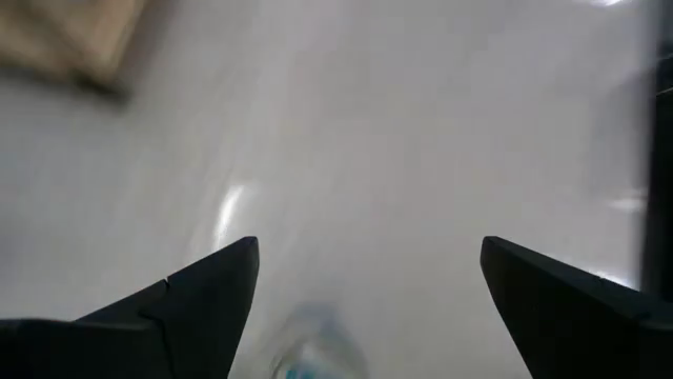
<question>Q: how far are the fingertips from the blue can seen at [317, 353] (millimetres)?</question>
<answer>about 270 millimeters</answer>
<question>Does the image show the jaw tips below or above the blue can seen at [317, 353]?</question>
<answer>above</answer>
